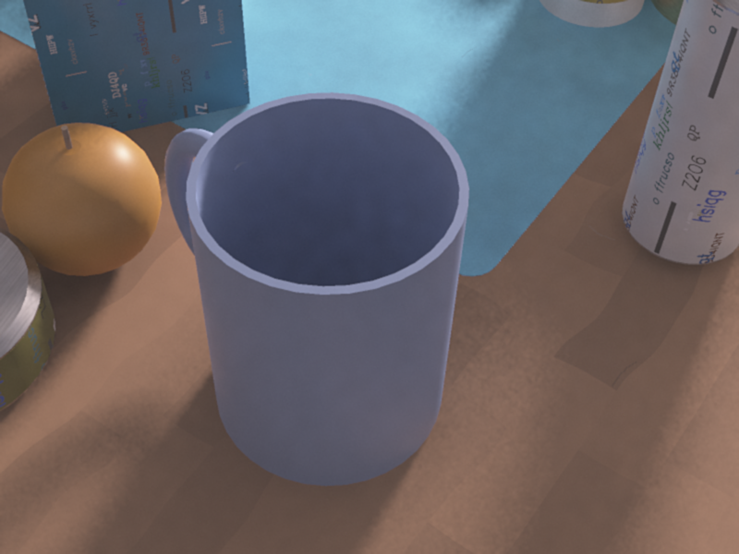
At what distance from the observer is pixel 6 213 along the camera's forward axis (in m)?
0.423

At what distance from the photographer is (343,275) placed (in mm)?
432

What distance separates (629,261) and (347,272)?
127 millimetres

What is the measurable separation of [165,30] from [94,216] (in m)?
0.107

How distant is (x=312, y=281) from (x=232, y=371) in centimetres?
8.3

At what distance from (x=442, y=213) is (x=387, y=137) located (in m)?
0.032

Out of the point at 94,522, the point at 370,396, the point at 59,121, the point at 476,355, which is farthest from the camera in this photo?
the point at 59,121

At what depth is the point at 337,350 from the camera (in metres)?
0.327

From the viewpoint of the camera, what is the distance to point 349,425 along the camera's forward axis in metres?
0.361

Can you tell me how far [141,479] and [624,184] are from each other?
0.838 ft

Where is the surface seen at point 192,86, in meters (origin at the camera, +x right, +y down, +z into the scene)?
(-0.083, -0.090, 0.503)

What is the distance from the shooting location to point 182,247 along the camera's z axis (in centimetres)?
46.4

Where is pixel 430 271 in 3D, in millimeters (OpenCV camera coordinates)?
(18, -2, 319)

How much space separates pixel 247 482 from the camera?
392mm

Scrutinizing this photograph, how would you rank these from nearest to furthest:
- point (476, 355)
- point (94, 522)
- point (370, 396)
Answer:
point (370, 396), point (94, 522), point (476, 355)

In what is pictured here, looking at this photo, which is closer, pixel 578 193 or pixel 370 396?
pixel 370 396

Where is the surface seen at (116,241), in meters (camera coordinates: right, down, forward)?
(-0.100, -0.014, 0.422)

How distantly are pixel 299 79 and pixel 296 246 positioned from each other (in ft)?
0.492

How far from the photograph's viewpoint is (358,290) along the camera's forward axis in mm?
308

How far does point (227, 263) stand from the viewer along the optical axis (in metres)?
0.313

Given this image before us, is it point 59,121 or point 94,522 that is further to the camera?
point 59,121

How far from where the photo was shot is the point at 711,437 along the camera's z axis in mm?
409
